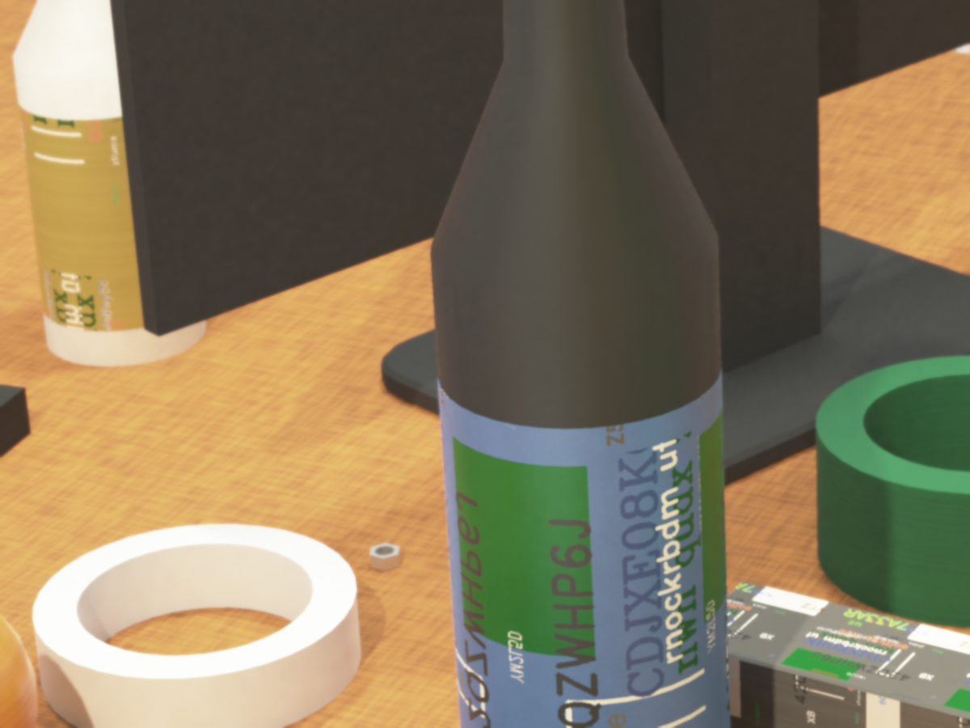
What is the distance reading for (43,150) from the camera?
121.0 cm

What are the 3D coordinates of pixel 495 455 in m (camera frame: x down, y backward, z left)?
(0.024, -0.823, -0.003)

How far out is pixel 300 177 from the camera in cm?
105.1

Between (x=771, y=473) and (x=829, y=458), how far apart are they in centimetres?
9.6

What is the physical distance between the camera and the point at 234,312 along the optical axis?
1282 mm

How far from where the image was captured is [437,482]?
3.703ft

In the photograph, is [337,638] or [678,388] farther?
[337,638]

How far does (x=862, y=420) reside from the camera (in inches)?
41.16

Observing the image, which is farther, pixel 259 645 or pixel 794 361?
pixel 794 361

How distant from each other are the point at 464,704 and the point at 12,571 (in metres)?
0.262

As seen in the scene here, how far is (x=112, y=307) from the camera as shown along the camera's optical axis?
1228 mm

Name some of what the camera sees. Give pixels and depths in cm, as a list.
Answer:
- nut (385, 556): 106.7 cm

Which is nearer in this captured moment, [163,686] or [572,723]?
[572,723]

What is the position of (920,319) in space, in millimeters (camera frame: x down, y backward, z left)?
(-17, -1215, -168)

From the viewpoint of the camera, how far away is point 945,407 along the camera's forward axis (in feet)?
3.539

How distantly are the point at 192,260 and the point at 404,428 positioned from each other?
0.544 ft

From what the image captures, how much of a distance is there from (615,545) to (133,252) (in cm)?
44.0

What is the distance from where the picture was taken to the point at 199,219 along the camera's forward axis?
1028 millimetres
